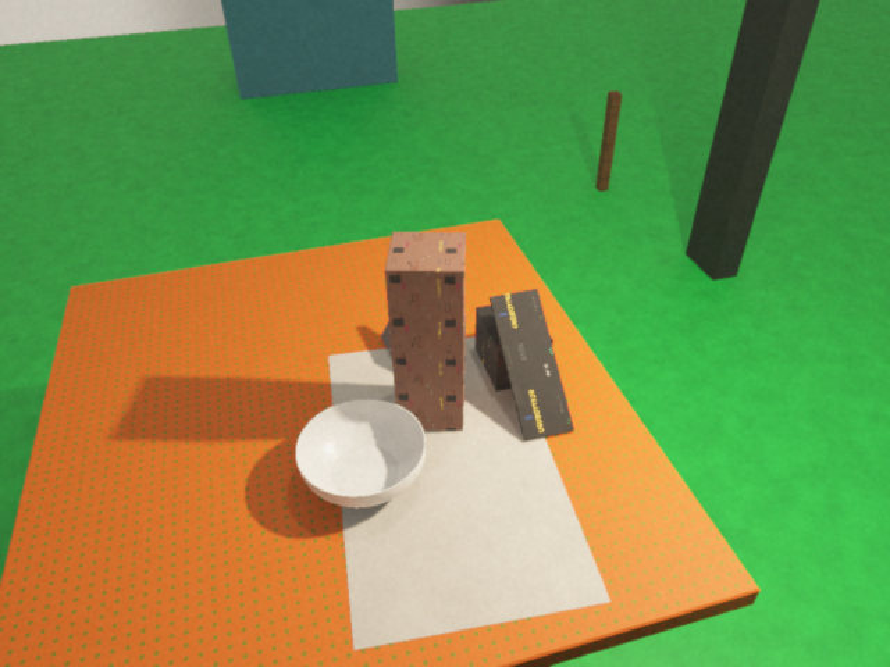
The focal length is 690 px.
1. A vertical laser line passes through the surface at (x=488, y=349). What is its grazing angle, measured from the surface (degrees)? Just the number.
1
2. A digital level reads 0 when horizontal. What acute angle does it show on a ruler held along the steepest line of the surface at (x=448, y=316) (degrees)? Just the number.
90
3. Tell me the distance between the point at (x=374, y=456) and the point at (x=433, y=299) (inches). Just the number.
8.4
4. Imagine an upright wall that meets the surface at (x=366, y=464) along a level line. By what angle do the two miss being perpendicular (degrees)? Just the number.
0
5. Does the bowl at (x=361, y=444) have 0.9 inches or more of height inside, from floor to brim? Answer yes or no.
Yes.
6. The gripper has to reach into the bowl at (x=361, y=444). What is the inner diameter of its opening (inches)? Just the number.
5.6
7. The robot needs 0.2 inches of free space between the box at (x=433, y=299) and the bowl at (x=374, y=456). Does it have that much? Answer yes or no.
Yes.
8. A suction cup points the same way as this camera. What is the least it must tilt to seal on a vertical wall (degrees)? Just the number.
39
